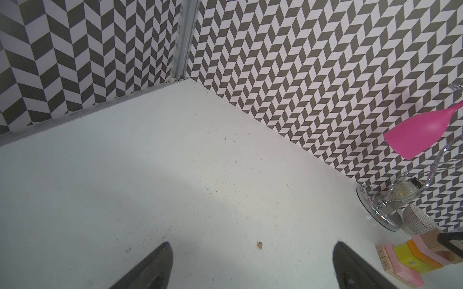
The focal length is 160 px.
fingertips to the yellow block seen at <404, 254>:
42.1 cm
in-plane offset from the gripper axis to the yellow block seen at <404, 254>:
right: 32.1 cm / down: 22.7 cm
